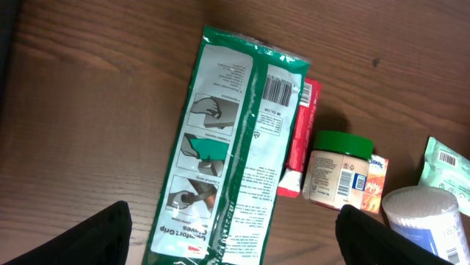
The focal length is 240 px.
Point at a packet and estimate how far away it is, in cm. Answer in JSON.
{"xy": [214, 213], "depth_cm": 26.4}
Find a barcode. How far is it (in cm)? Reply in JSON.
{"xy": [277, 87], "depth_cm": 29.0}
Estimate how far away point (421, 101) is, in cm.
36.7
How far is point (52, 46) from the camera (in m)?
0.246
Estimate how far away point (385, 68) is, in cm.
35.2
